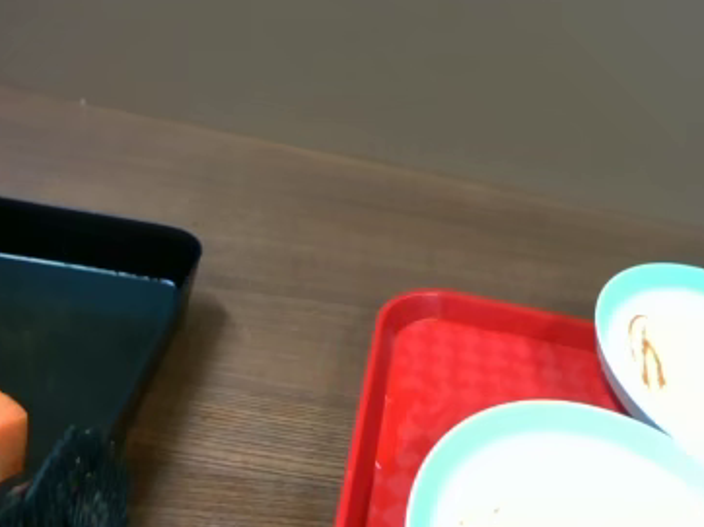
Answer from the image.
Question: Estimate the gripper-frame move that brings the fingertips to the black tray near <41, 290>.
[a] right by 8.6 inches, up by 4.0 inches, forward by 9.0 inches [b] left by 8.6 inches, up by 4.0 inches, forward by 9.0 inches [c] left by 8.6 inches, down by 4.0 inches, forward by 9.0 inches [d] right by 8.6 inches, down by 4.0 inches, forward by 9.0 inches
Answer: c

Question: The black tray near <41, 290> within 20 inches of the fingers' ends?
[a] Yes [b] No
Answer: a

